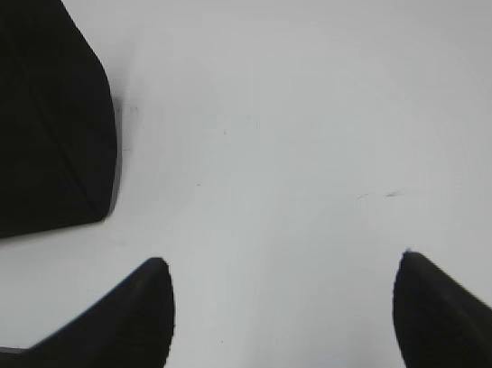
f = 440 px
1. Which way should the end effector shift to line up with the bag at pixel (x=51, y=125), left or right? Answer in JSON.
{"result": "left"}
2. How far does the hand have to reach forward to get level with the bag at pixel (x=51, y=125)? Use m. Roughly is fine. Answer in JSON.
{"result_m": 0.18}
